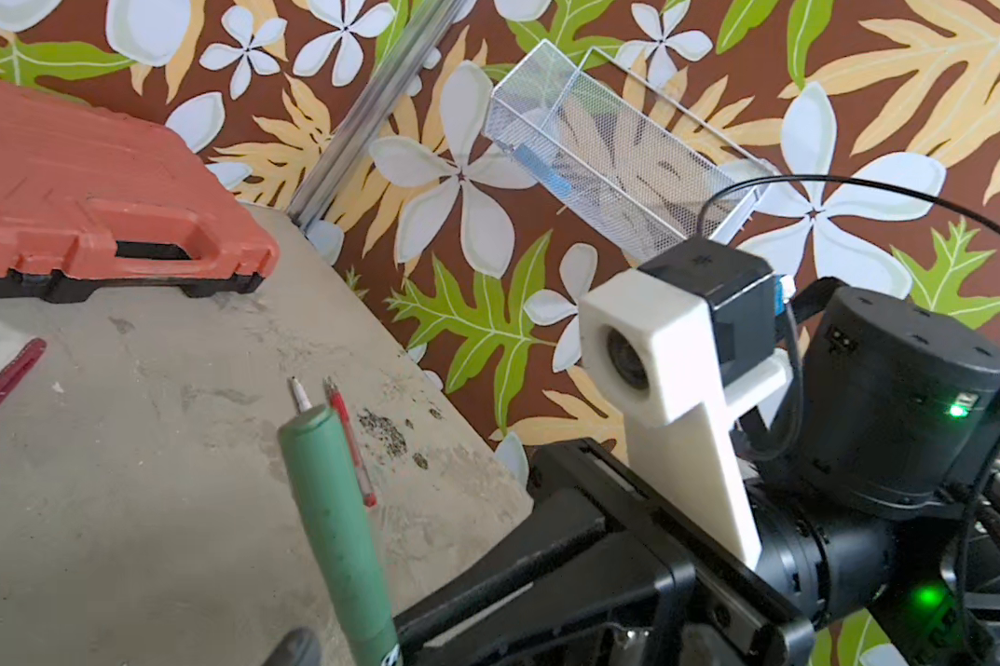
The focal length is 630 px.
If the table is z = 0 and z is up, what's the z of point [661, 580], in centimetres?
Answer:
approximately 23.5 centimeters
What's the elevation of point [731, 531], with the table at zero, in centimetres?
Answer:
approximately 25.4 centimeters
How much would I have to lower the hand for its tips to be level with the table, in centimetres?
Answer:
approximately 24.1 centimeters
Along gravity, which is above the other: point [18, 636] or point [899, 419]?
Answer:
point [899, 419]
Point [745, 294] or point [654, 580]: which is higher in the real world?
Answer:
point [745, 294]
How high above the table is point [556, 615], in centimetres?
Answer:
approximately 21.3 centimeters
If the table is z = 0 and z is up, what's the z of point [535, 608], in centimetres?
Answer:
approximately 20.9 centimeters
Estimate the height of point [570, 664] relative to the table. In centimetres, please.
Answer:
approximately 19.6 centimeters
